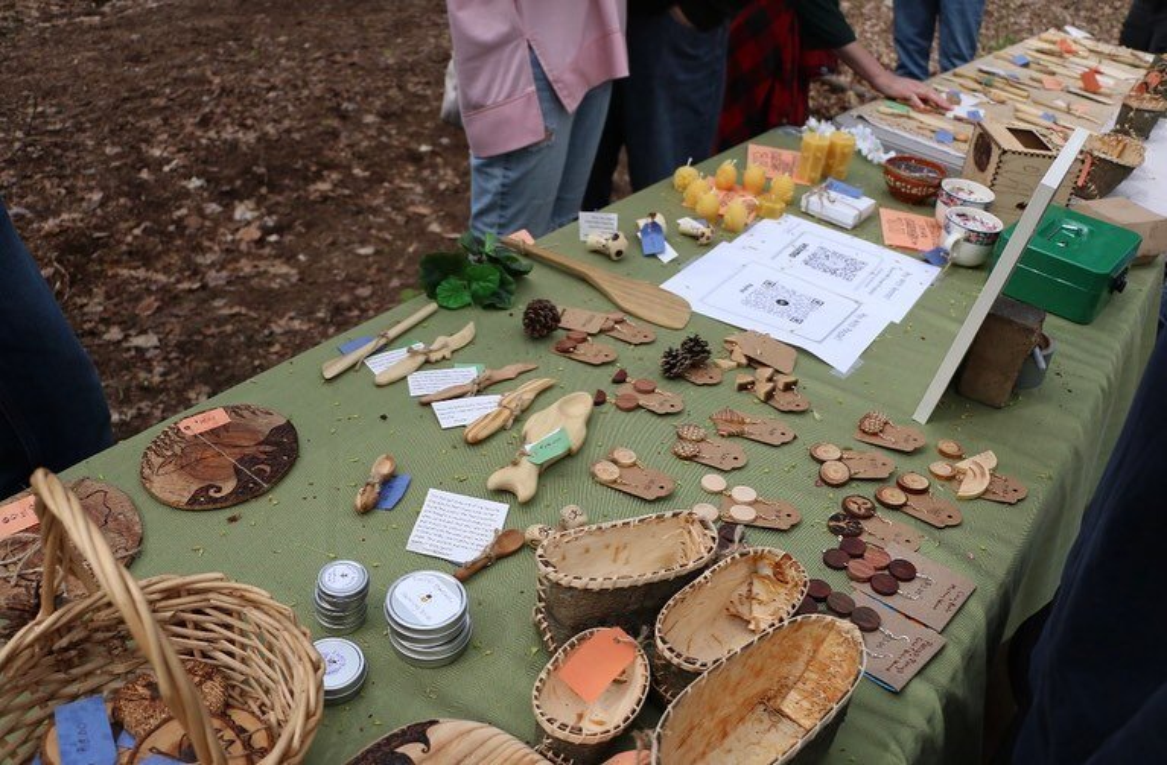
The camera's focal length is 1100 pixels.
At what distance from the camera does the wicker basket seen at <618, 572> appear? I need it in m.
1.11
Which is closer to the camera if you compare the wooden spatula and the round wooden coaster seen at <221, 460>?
round wooden coaster
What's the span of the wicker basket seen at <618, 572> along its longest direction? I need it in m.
0.19
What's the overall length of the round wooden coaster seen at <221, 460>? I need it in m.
0.18
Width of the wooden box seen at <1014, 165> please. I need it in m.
0.18
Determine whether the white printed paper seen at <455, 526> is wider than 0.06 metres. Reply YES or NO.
YES
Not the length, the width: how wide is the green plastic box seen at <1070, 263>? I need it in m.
0.19
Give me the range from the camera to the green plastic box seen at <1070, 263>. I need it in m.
1.57
